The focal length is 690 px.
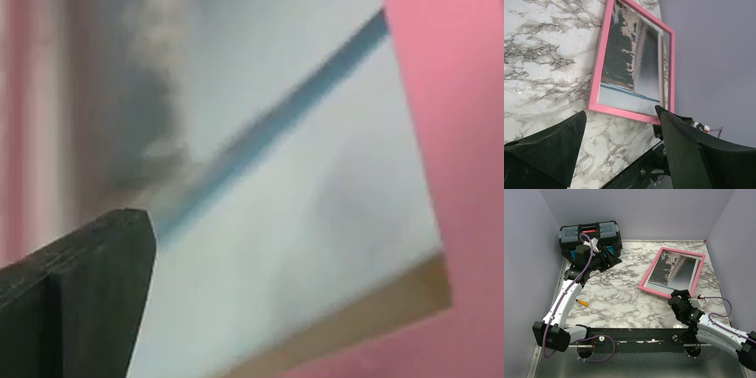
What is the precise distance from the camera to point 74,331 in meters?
0.120

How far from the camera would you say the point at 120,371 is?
0.140m

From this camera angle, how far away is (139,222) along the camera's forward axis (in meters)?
0.150

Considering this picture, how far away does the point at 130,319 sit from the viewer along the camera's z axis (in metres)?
0.145

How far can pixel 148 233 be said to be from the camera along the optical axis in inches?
6.10

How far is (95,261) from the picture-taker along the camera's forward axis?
12.7 cm
